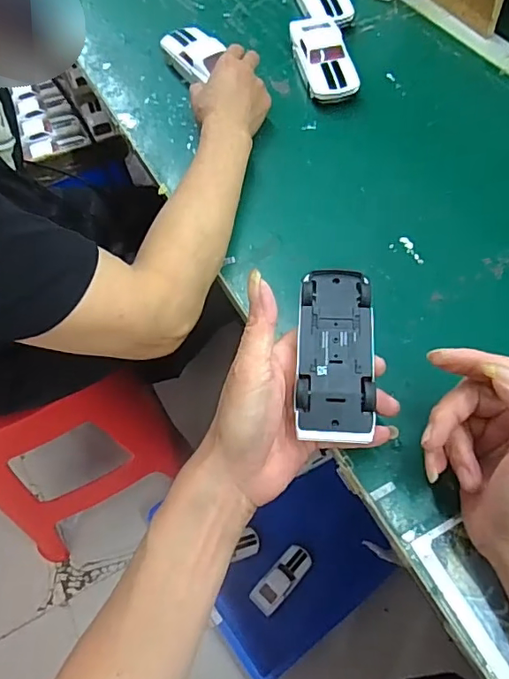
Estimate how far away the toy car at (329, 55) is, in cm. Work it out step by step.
Opposite edges: (306, 18), (339, 102)
True span ≈ 10.0 cm
Span in pixels = √((339 - 306)² + (102 - 18)²) = 90 px
Focal length ≈ 510 px
Distance from the camera = focal length · true span / span in pixels = 510 · 10.0 / 90 = 56.7 cm
